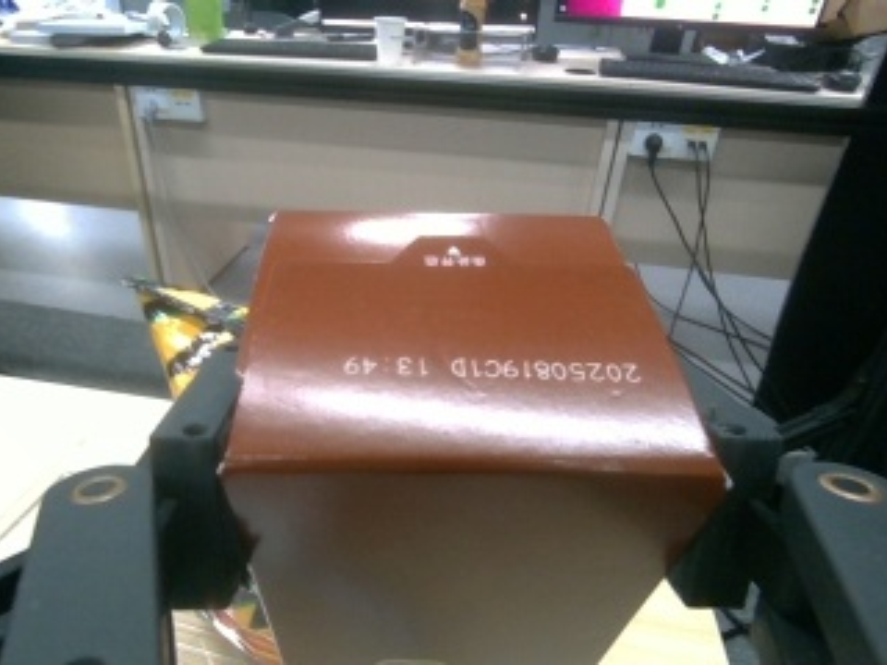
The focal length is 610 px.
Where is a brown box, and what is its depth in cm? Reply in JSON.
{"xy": [475, 477], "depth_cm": 6.7}
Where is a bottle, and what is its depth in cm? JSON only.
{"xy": [467, 48], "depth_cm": 135.8}
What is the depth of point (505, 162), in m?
1.413
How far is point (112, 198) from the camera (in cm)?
163.7
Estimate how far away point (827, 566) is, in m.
0.058
